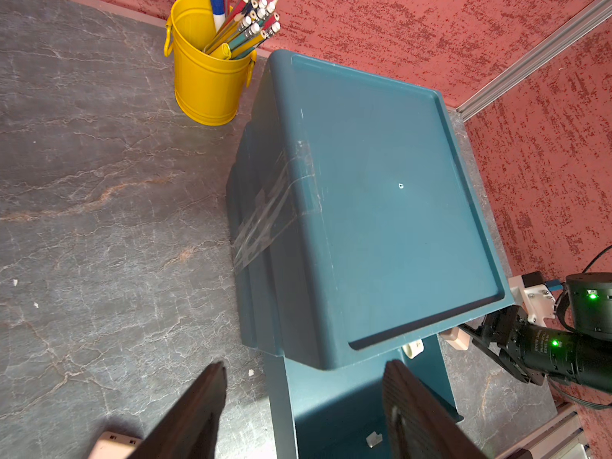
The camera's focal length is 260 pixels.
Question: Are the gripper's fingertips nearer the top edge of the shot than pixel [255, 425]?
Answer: Yes.

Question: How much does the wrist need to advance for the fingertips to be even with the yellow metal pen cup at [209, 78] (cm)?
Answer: 30cm.

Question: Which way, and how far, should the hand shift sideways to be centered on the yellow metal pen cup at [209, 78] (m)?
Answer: 0.12m left.

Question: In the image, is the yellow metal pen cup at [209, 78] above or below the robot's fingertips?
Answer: Above.

